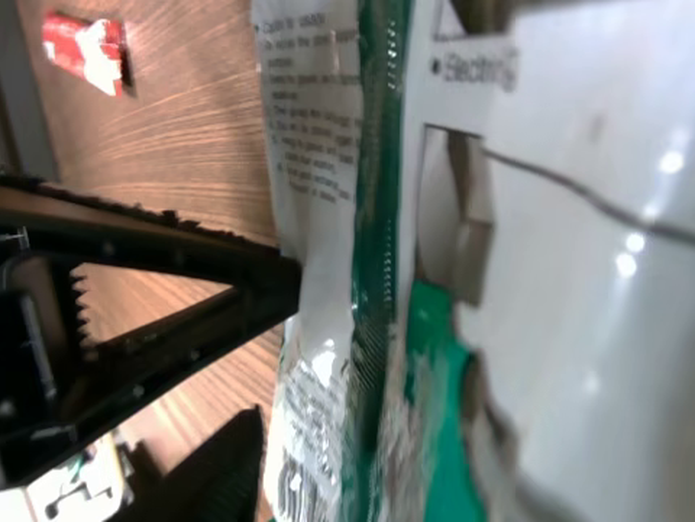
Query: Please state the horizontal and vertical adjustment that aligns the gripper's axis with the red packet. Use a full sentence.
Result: The horizontal and vertical correction to target the red packet is 14.3 centimetres to the left and 7.2 centimetres up.
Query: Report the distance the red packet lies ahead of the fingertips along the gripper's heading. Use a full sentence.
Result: Depth-wise, along the approach, the red packet lies in front of the fingers by 18.0 centimetres.
